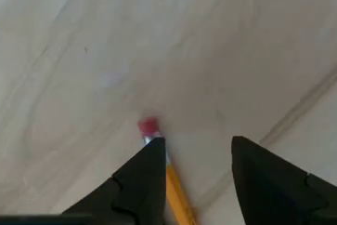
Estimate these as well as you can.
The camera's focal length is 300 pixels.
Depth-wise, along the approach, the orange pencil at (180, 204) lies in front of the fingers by 0.8 cm.
